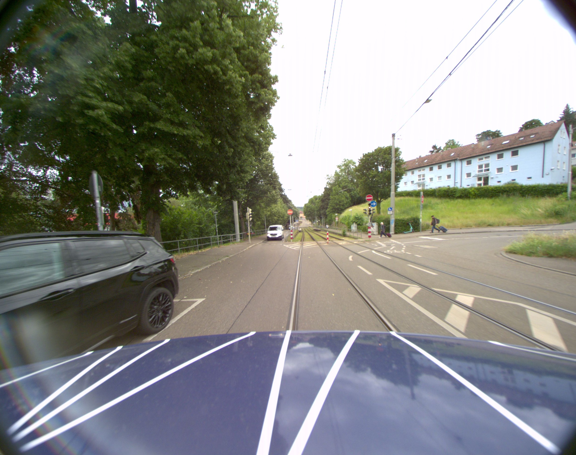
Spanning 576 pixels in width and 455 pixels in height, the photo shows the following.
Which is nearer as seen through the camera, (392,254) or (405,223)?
(392,254)

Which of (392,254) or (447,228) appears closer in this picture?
(392,254)

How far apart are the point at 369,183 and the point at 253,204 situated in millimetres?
21940

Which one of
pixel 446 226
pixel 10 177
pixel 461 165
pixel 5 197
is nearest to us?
pixel 10 177

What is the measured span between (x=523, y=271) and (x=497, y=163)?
49.8 m

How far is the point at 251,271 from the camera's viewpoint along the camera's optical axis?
26.3 ft

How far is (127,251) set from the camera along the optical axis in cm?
302

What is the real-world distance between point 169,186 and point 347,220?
109 ft

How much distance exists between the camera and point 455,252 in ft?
34.4

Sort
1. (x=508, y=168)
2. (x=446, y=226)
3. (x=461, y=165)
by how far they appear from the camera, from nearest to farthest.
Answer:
(x=446, y=226) < (x=508, y=168) < (x=461, y=165)

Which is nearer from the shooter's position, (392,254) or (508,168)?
(392,254)

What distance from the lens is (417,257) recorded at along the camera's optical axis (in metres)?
9.55

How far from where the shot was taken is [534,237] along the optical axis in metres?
9.84

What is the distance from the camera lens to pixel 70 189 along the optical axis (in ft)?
30.0

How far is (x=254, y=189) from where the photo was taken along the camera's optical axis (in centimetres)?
2442

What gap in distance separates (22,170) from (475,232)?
103ft

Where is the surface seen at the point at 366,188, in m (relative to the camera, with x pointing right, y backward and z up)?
(15.06, -39.49, 8.08)

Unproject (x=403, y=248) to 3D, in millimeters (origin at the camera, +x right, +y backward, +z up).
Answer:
(7222, -12763, -1194)

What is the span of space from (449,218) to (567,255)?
1975 centimetres

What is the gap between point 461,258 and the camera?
886 centimetres

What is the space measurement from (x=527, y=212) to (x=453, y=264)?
2230cm

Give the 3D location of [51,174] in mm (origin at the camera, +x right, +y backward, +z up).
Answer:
(-13486, -11473, 3105)

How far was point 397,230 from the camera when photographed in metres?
22.3
